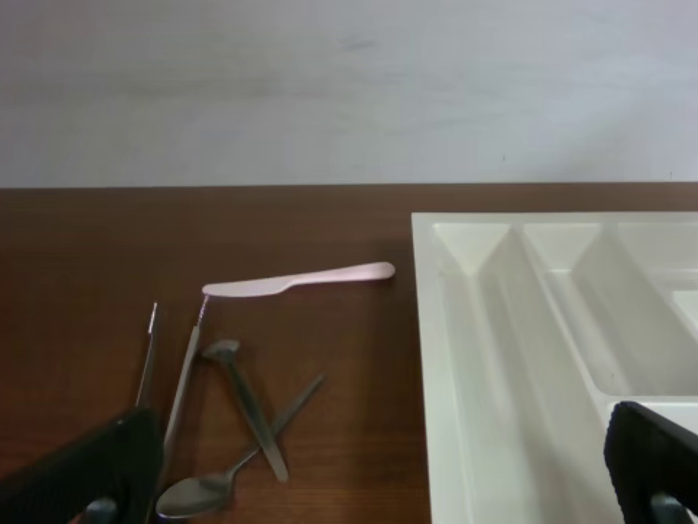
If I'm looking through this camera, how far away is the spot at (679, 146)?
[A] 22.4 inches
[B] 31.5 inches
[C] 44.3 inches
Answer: [A] 22.4 inches
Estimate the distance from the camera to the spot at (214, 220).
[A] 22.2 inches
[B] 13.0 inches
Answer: [A] 22.2 inches
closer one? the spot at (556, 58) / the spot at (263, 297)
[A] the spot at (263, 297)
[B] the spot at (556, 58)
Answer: [A] the spot at (263, 297)
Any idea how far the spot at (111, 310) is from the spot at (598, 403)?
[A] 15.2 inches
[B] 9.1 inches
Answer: [A] 15.2 inches
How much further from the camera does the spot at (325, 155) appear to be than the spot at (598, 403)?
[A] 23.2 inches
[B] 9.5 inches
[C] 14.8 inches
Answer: [C] 14.8 inches
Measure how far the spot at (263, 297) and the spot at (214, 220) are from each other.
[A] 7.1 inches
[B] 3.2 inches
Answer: [A] 7.1 inches
